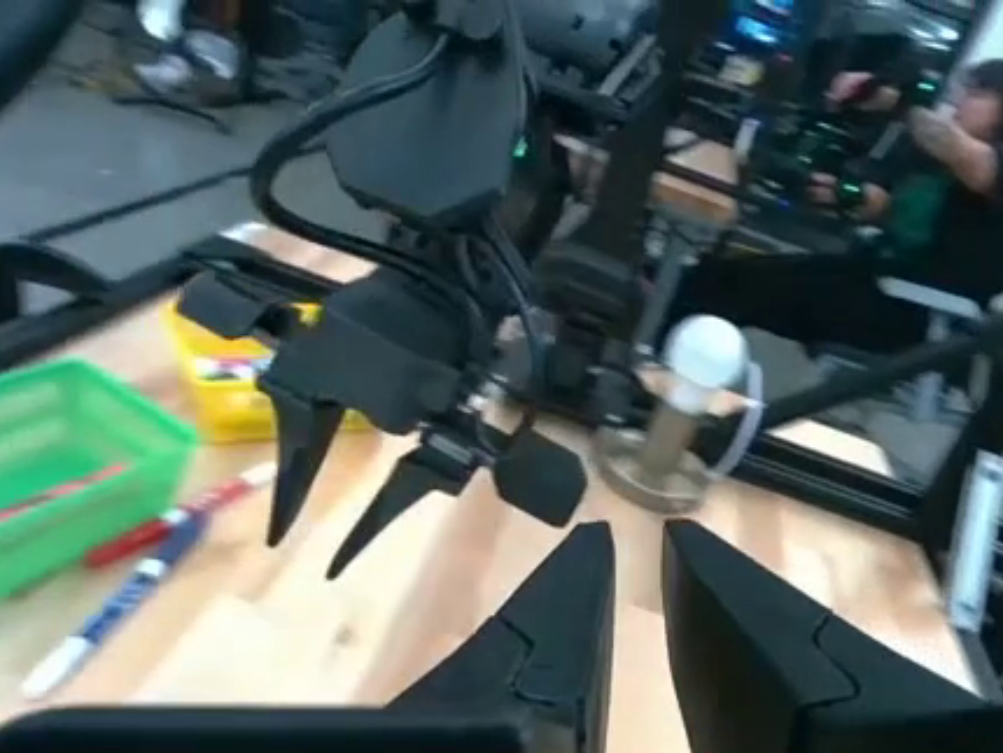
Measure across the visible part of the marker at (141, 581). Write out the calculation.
Real span ≈ 13.0 cm
Edge pixels: (28, 697), (205, 517)
Span in the image = √((205 - 28)² + (697 - 517)²) = 252 px
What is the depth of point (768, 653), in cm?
6.7
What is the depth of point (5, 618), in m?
0.36
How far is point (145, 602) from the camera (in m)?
0.40
